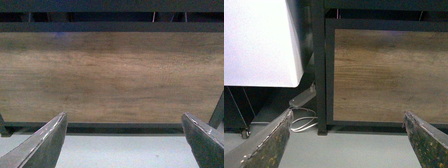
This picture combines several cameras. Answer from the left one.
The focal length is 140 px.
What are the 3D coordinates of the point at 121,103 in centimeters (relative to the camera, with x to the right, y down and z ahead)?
(3.6, 6.8, 54.9)

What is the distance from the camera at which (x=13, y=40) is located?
426 millimetres

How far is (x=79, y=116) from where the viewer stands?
1.949ft

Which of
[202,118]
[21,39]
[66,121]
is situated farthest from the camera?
[202,118]

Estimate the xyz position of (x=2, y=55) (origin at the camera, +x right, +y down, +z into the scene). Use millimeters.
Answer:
(-356, -97, 449)

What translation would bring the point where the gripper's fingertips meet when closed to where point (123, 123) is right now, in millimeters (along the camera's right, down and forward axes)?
(43, 142, 508)

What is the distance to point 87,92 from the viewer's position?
0.522 metres

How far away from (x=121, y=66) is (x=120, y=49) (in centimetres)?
5.7

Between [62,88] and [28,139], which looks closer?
[28,139]

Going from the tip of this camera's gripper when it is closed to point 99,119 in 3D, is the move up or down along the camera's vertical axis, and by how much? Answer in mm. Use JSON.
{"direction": "down", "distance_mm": 124}

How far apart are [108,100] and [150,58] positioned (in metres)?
0.220

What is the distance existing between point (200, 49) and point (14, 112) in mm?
736

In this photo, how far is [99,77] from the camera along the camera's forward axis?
487mm

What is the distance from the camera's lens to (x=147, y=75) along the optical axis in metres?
0.482

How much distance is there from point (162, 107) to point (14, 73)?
564 millimetres

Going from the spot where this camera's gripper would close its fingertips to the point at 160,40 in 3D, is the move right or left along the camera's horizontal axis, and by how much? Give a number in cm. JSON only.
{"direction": "right", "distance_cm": 13.9}

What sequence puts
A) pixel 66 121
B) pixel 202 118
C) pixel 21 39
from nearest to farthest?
pixel 66 121 < pixel 21 39 < pixel 202 118

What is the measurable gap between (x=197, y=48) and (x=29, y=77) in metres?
0.568

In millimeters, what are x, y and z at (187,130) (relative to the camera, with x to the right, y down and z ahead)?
(51, 30, 93)

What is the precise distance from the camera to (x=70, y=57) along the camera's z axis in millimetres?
451

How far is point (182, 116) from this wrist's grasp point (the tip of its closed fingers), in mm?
44

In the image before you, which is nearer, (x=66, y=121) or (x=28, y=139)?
(x=28, y=139)

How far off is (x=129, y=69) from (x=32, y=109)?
42.3 centimetres

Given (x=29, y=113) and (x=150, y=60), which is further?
(x=29, y=113)

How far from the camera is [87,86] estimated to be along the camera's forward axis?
50.9 centimetres

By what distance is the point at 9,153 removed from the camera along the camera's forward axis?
6.3 centimetres

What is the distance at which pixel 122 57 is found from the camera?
0.450m
